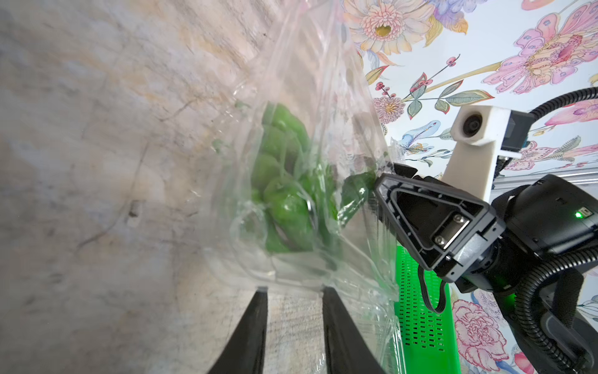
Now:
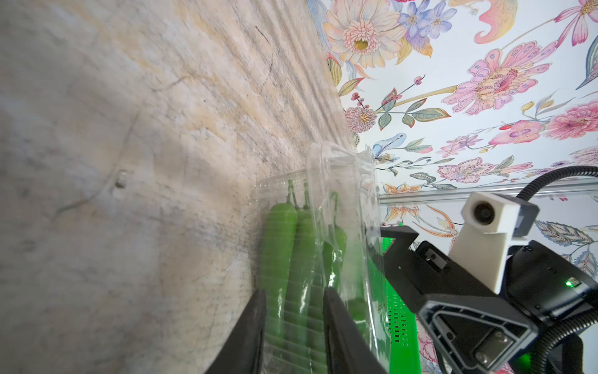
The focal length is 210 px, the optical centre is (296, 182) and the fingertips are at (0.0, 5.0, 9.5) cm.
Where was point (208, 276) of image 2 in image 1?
[222, 290]
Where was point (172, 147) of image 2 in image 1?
[181, 172]
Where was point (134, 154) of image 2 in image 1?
[145, 184]
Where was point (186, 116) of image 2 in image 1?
[193, 138]
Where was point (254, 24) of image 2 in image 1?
[262, 32]
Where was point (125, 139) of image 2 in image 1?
[136, 171]
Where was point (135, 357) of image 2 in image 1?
[155, 369]
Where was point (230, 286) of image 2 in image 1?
[244, 298]
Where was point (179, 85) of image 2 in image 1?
[186, 110]
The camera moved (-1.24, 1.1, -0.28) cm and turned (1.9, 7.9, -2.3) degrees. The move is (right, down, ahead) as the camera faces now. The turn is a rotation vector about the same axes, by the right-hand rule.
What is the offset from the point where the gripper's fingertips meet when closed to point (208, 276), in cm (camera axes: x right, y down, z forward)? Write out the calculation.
In image 1: (222, 290)
Lens distortion: small
Without the rotation = (222, 290) rotated by (-1.9, -7.9, 2.3) degrees = (181, 302)
Parallax in x = 181 − 208 = -27 px
Pixels from centre = 181 − 296 = -115 px
Depth = (focal length × move right − pixels from centre × move ahead) ÷ parallax = (210 × (-1.24) − (-115) × (-0.28)) ÷ (-27) = (-260.4 − 32.2) ÷ (-27) = -292.6 ÷ (-27) = 10.8 cm
Right of the camera ≈ -4.5 cm
Down from the camera ≈ 4.6 cm
From the fingertips = (right, down, depth) − fingertips = (-4.5, 4.6, 10.8) − (0.0, 5.0, 9.5) = (-4.5, -0.4, 1.3) cm
Between the fingers? maybe
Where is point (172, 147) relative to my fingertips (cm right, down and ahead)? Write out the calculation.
In image 1: (181, 172)
Lens distortion: small
Without the rotation = (181, 172) rotated by (-1.9, -7.9, 2.3) degrees = (141, 173)
Parallax in x = 141 − 172 = -31 px
Pixels from centre = 141 − 296 = -155 px
Depth = (focal length × move right − pixels from centre × move ahead) ÷ parallax = (210 × (-1.24) − (-155) × (-0.28)) ÷ (-31) = (-260.4 − 43.4) ÷ (-31) = -303.8 ÷ (-31) = 9.8 cm
Right of the camera = (x − centre x) × depth ÷ focal length = (172 − 296) × 9.8 ÷ 210 = -5.8 cm
Down from the camera = (y − centre y) × depth ÷ focal length = (147 − 182) × 9.8 ÷ 210 = -1.6 cm
From the fingertips = (right, down, depth) − fingertips = (-5.8, -1.6, 9.8) − (0.0, 5.0, 9.5) = (-5.8, -6.6, 0.3) cm
Between the fingers? no
